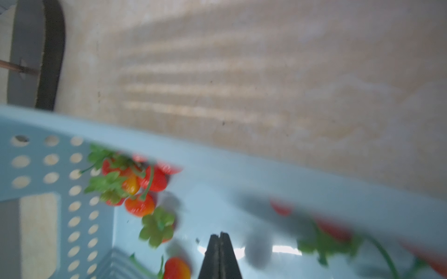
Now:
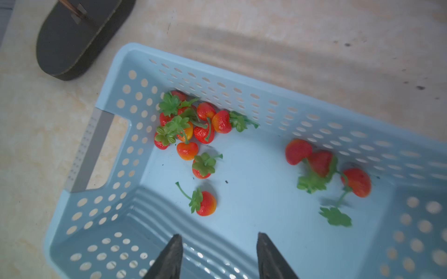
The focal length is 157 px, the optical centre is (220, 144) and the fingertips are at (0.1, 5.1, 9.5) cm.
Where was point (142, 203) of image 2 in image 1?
[121, 268]
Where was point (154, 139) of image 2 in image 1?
[102, 198]
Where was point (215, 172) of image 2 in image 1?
[179, 229]
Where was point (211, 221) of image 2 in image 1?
out of view
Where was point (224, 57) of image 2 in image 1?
[159, 61]
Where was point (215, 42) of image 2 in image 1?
[145, 44]
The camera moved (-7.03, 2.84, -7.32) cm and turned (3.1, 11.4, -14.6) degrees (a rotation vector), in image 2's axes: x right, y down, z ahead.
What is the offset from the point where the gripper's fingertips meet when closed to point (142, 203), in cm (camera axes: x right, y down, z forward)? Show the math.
Same point in image 1: (121, 268)
Lens distortion: small
With the camera's turn undone = (121, 268) rotated by (-3.1, -11.4, 14.6) degrees = (25, 268)
Parallax in x = 25 − 142 = -117 px
Pixels from centre = 25 − 220 = -195 px
Depth = (focal length × move right − pixels from centre × move ahead) / parallax = (157 × (-7.03) − (-195) × (-7.32)) / (-117) = (-1103.71 − 1427.4) / (-117) = -2531.11 / (-117) = 21.6 cm
Right of the camera ≈ -10.8 cm
Down from the camera ≈ 7.6 cm
Offset = (right, down, depth) − fingertips = (-10.8, 7.6, 21.6) − (0.1, 5.1, 9.5) = (-10.9, 2.5, 12.1) cm
Between the fingers? no
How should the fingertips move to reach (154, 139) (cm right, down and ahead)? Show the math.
Same point in image 1: (102, 198)
Lens distortion: small
With the camera's turn undone = (102, 198) rotated by (-3.1, -11.4, 14.6) degrees = (26, 177)
Parallax in x = 26 − 154 = -128 px
Pixels from centre = 26 − 220 = -194 px
Depth = (focal length × move right − pixels from centre × move ahead) / parallax = (157 × (-7.03) − (-194) × (-7.32)) / (-128) = (-1103.71 − 1420.08) / (-128) = -2523.79 / (-128) = 19.7 cm
Right of the camera = (x − centre x) × depth / focal length = (154 − 220) × 19.7 / 157 = -8.3 cm
Down from the camera = (y − centre y) × depth / focal length = (139 − 144) × 19.7 / 157 = -0.6 cm
Offset = (right, down, depth) − fingertips = (-8.3, -0.6, 19.7) − (0.1, 5.1, 9.5) = (-8.4, -5.7, 10.2) cm
Between the fingers? no
